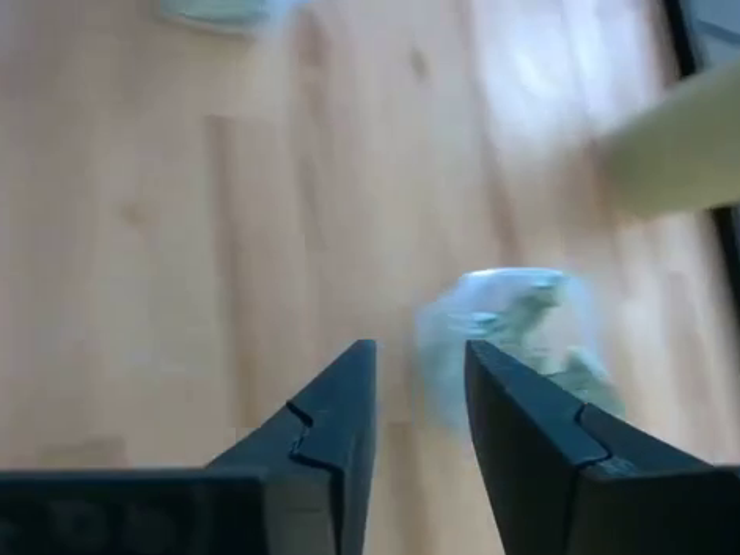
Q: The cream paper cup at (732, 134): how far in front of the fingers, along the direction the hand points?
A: 20.7 cm along the approach axis.
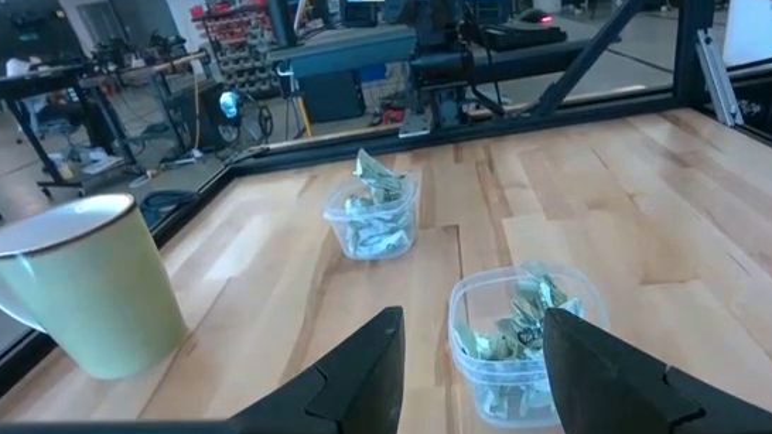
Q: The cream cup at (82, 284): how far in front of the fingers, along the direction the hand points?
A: 15.9 cm along the approach axis.
